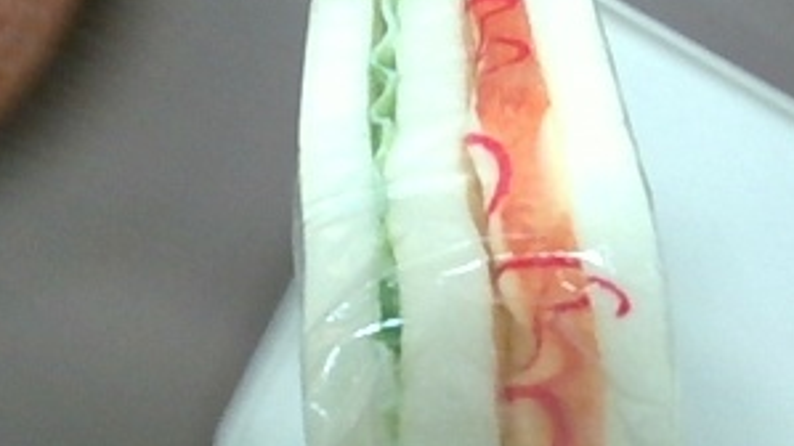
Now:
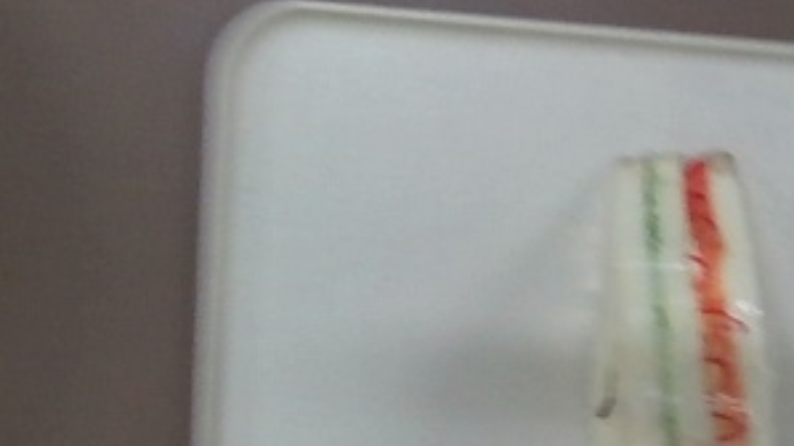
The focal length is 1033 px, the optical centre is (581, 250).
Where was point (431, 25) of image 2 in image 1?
[658, 40]
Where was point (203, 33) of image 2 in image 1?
out of view
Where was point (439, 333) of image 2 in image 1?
hidden
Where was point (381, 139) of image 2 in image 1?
hidden
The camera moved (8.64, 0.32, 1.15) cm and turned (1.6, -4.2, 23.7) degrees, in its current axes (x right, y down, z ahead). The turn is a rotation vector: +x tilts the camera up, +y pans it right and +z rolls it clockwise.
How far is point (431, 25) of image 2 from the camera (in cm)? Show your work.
Match in image 1: (658, 40)
Lens distortion: small
Without the rotation = (658, 40) rotated by (-1.6, 4.2, -23.7) degrees = (647, 39)
Parallax in x = 647 − 431 = 216 px
Pixels from centre = 647 − 581 = 66 px
Depth = (focal length × move right − pixels from centre × move ahead) ÷ parallax = (1033 × 8.64 − 66 × 1.15) ÷ 216 = (8925.12 − 75.9) ÷ 216 = 8849.22 ÷ 216 = 41.0 cm
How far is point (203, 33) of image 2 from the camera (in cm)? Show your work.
Match in image 1: out of view, so can't triangulate
Estimated depth ≈ 40.8 cm
